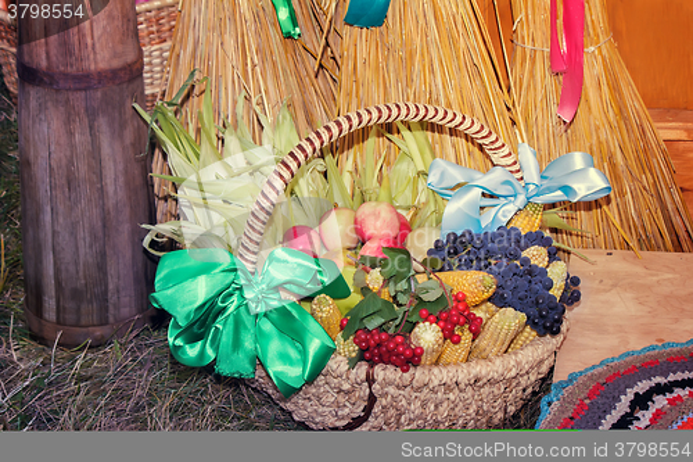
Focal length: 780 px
Any idea how wide the red apple at (338, 229) is in cm? Answer: 6.1
From where this photo was taken, how far away is the wicker basket at (388, 383) in cm? Answer: 98.1
Does the corn cob at (469, 283) have a width larger than 7 cm? True or false? Answer: false
Regardless of distance from the camera, is the blue plastic ribbon at (510, 190) or the bunch of dark grapes at (512, 272) bigger? Answer: blue plastic ribbon
Would a 70 cm slot accommodate the wicker basket at (388, 383) widthwise? True or false? Answer: true
the bunch of dark grapes at (512, 272) how wide
Report lengths in cm. Answer: 11.3
